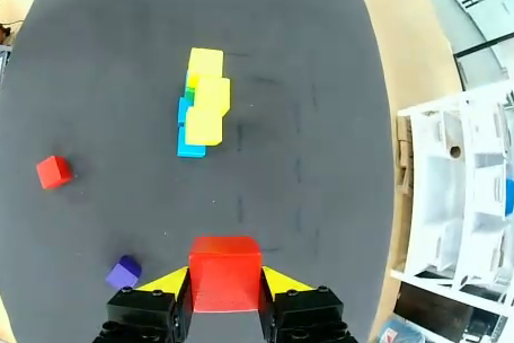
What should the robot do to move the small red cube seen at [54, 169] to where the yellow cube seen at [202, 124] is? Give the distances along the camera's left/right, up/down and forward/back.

Right by 17.7 cm, up by 3.5 cm, back by 1.6 cm

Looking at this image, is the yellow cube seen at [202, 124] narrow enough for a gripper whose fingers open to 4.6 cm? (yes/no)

Yes

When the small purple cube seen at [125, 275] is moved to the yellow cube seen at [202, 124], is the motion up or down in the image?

Up

